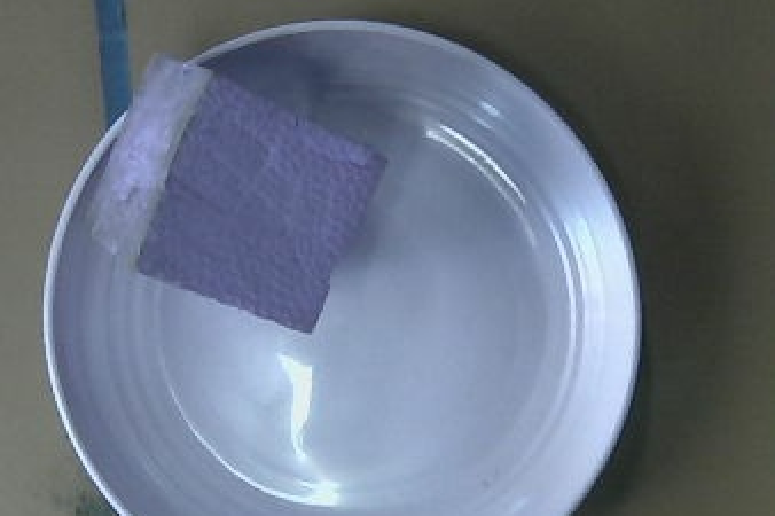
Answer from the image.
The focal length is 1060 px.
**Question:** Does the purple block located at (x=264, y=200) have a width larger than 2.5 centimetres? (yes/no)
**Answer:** Yes.

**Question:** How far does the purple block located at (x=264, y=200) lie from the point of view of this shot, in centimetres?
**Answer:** 33.1 centimetres or so.

